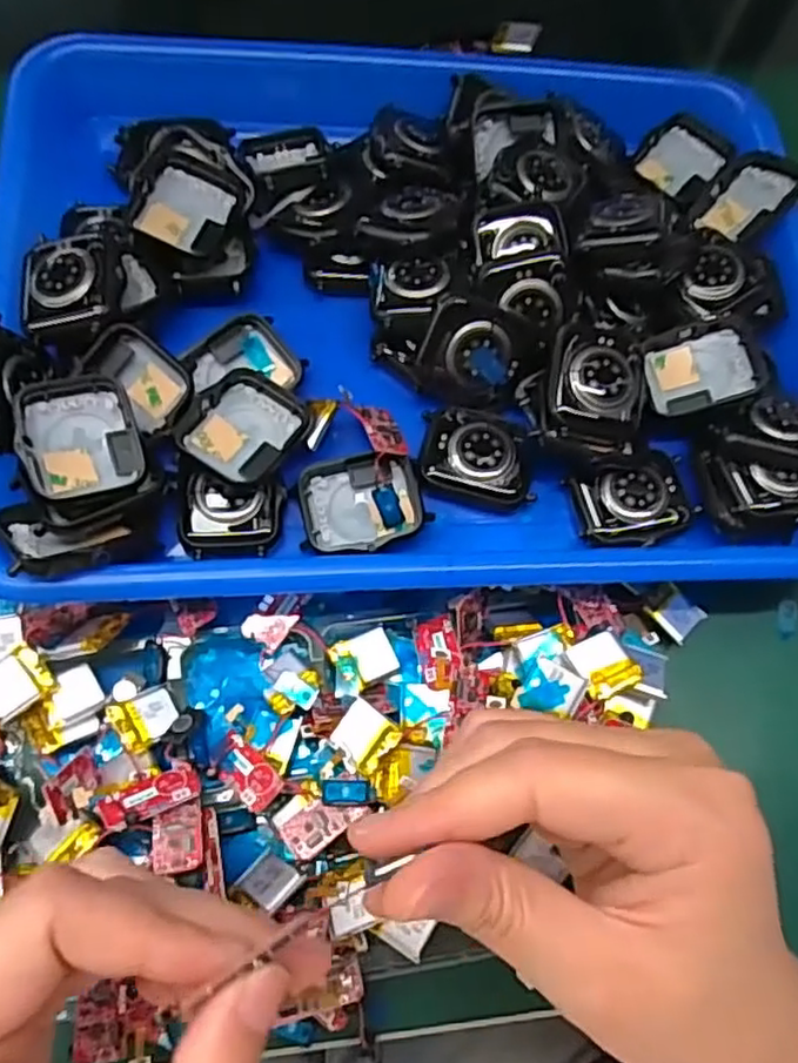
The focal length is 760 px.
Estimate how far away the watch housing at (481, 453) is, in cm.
28.1
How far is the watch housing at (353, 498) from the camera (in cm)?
27.0
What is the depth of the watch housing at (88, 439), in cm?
25.2
